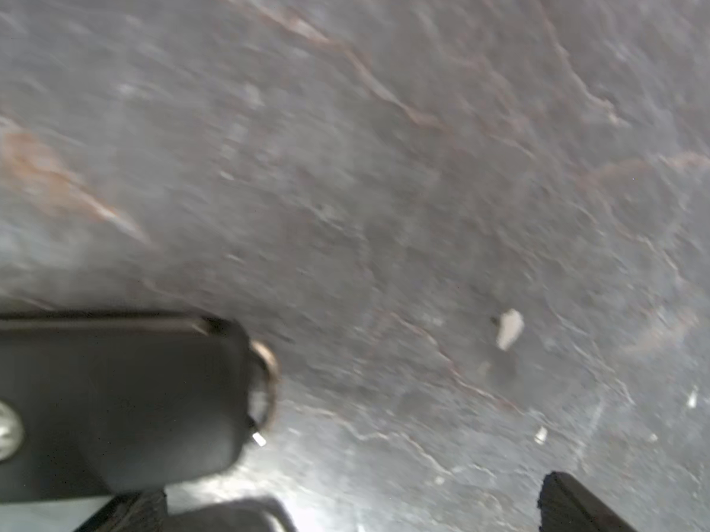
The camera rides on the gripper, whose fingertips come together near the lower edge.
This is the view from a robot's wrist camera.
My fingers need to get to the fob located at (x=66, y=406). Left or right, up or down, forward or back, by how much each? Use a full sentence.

Seen from the gripper's frame, the fingertips reach the fob located at (x=66, y=406) by moving 2.1 inches to the left, 1.4 inches up and 0.2 inches back.

